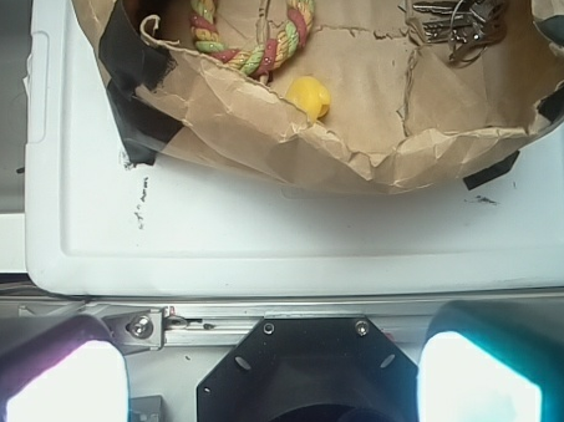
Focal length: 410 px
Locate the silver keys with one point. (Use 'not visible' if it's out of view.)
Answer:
460,15
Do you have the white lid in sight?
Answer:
yes
